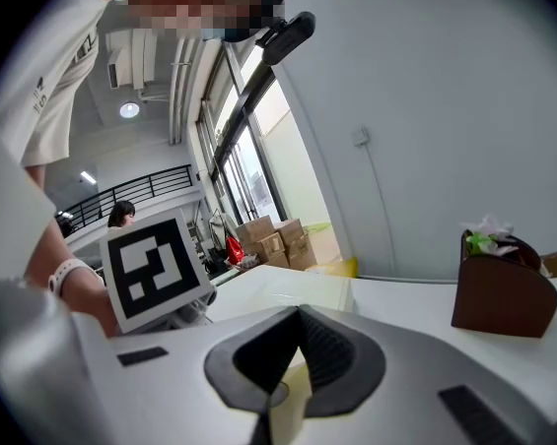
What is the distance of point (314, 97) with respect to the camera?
775 millimetres

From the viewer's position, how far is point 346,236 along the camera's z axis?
905 mm

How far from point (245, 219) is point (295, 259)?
189.8 centimetres

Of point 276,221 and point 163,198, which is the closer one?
point 276,221

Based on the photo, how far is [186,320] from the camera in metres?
0.085

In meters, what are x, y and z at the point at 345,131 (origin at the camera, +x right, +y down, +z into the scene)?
(0.357, -0.514, 0.709)

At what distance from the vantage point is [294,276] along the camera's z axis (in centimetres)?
53.5

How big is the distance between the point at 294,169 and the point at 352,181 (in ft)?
2.955

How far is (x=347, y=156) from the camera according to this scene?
75.0cm

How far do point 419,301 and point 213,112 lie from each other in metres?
4.482

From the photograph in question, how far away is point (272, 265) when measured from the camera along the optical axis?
3.725 feet

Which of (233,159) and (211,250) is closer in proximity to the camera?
(233,159)

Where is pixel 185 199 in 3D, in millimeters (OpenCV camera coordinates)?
(-2934, -746, 4415)

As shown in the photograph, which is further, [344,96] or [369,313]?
[344,96]

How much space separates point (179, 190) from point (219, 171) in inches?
84.60

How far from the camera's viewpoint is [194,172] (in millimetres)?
4310

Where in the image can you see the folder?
[291, 394]

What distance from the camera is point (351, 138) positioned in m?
0.696
